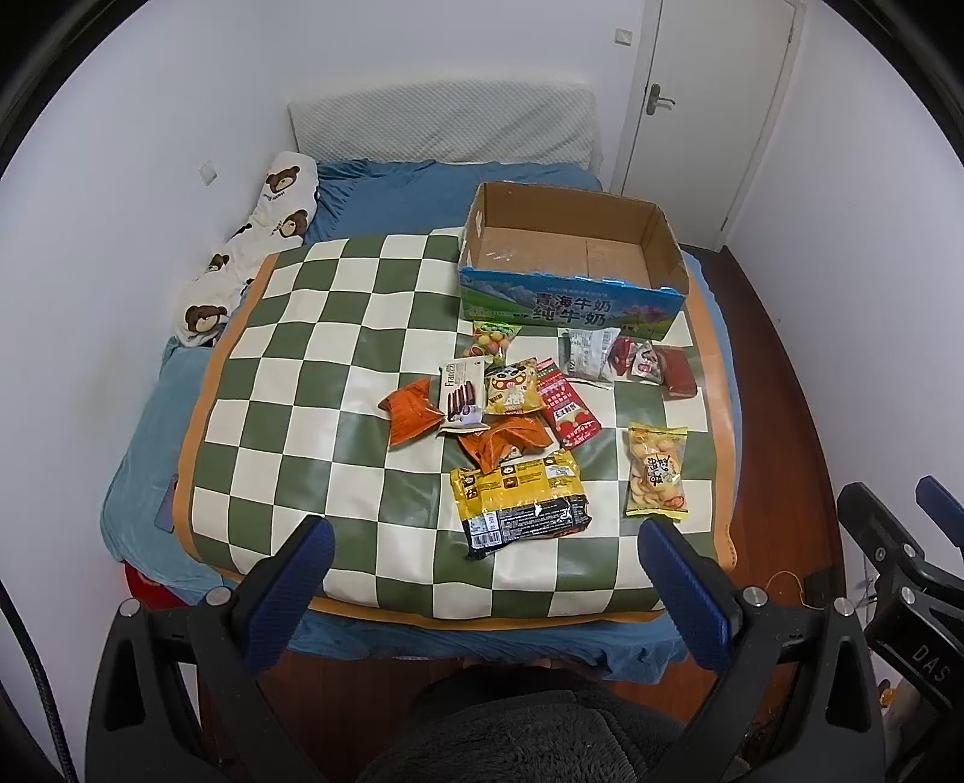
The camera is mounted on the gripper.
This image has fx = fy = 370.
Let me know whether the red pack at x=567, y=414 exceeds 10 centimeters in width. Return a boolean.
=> False
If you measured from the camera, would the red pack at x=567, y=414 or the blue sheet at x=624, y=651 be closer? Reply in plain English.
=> Comparing how far the red pack at x=567, y=414 and the blue sheet at x=624, y=651 are from the camera, the nearer is the red pack.
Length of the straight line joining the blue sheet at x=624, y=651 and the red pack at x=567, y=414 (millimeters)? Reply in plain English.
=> A string stretched from the blue sheet at x=624, y=651 to the red pack at x=567, y=414 would measure 525 millimeters.
